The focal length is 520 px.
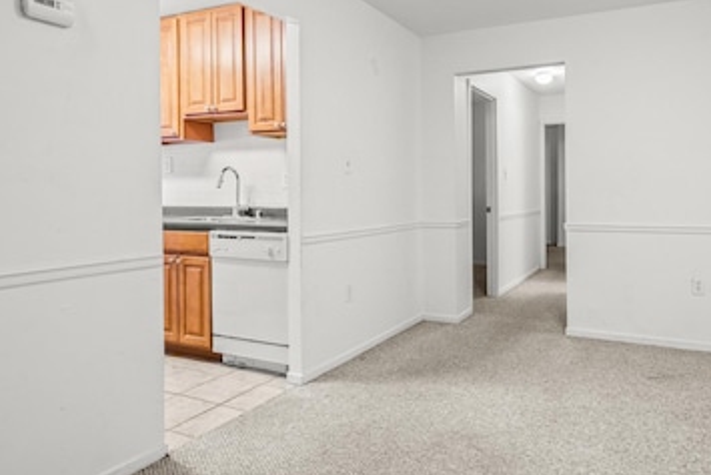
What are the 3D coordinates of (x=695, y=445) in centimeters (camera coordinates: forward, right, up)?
(215, 150, -91)

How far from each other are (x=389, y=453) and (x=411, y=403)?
21.3 inches

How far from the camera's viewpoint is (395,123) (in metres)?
4.05

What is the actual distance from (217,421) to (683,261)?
10.4 ft

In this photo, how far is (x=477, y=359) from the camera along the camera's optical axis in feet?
11.3

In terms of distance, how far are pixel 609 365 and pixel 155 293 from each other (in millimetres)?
2679

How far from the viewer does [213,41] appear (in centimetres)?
376

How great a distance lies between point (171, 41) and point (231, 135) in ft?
2.63

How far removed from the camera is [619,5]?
3419 mm

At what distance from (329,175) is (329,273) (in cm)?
62

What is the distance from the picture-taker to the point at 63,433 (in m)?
2.04

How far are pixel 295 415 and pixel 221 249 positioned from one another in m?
1.23

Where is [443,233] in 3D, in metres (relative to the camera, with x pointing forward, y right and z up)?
(4.38, 0.78, 0.04)

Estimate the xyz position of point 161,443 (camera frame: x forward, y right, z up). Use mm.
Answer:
(2395, -786, -854)

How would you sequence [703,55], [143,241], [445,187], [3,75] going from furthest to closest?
[445,187] → [703,55] → [143,241] → [3,75]

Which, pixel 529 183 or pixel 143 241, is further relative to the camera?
pixel 529 183

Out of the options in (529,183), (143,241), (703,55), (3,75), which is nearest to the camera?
(3,75)

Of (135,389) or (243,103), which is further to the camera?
(243,103)

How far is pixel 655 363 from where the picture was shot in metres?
3.19

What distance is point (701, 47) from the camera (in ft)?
10.6

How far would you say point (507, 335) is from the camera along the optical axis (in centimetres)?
399

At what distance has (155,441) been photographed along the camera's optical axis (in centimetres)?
237

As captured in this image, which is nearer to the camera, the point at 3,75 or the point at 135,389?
the point at 3,75
